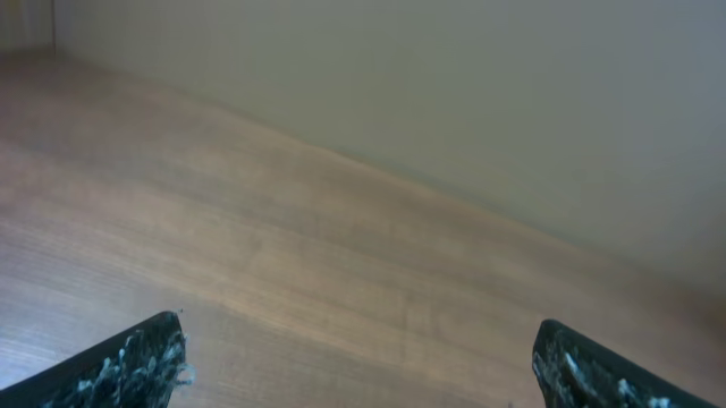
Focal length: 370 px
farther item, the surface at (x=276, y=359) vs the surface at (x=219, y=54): The surface at (x=219, y=54)
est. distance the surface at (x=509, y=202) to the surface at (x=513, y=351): 33.6 cm
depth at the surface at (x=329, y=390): 27.9 cm
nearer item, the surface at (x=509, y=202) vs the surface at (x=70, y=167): The surface at (x=70, y=167)
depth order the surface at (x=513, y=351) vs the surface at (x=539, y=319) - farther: The surface at (x=539, y=319)
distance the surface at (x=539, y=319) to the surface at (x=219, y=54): 60.5 cm
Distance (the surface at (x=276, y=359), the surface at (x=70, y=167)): 30.3 cm
